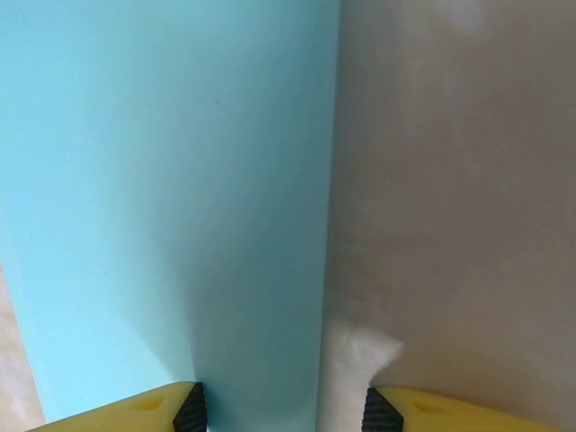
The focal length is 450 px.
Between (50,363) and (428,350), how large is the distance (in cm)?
10.5

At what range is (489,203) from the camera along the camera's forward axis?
0.222ft

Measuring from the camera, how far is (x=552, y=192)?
64 millimetres

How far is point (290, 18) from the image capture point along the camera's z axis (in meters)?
0.068

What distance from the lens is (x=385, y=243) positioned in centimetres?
7.6

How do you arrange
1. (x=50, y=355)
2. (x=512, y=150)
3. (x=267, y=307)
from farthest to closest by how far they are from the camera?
(x=50, y=355) → (x=267, y=307) → (x=512, y=150)

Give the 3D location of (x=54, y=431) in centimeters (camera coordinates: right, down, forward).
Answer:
(-3.7, 3.4, 6.9)

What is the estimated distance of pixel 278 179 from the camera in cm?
7.8

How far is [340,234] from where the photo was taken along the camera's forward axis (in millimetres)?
78

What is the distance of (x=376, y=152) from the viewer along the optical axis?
0.071 metres

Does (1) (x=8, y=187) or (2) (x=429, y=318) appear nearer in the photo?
(2) (x=429, y=318)

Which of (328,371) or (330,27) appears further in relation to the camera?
(328,371)

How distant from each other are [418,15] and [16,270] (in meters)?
0.112

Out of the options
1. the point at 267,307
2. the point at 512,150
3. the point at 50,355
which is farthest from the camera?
the point at 50,355

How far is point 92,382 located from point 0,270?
0.039 meters

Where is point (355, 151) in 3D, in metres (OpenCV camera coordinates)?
(0.011, -0.010, 0.072)

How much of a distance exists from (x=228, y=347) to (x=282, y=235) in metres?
0.031

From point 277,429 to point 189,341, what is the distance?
2.9cm

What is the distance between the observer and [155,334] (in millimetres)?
102

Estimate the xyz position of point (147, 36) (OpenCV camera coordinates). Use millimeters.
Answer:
(-24, -31, 78)

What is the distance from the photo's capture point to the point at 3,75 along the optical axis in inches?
3.65

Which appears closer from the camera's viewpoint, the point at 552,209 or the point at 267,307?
the point at 552,209
